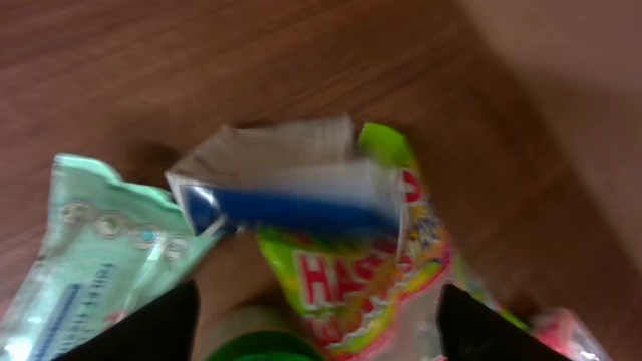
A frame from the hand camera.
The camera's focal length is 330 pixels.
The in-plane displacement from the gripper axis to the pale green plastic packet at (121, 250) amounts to 4.2 inches to the left and 1.5 inches down.
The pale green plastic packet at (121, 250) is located 5.3 inches from the end effector's fingertips.
